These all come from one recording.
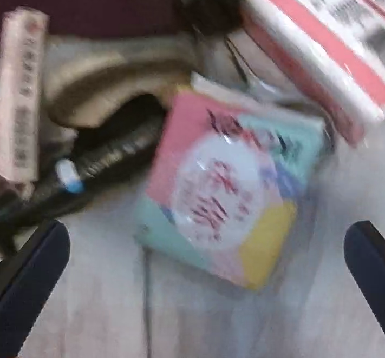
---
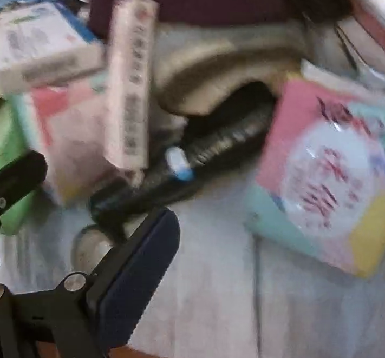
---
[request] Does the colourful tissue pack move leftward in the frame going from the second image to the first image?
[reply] yes
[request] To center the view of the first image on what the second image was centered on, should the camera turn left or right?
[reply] left
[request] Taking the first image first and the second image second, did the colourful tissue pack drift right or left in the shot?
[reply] right
